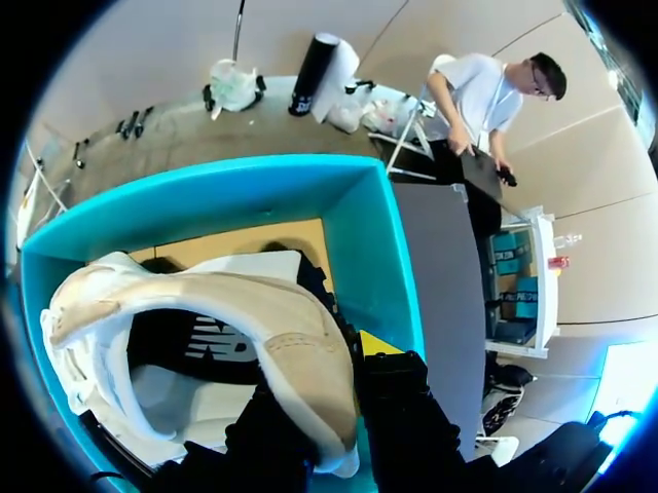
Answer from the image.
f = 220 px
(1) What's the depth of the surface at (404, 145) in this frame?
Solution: Approximately 40.7in.
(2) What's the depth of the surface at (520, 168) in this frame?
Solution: Approximately 53.1in.
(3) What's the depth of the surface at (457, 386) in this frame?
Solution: Approximately 12.9in.
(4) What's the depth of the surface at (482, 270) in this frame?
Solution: Approximately 44.7in.
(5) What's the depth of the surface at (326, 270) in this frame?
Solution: Approximately 10.1in.
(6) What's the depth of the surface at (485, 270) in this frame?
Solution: Approximately 44.0in.
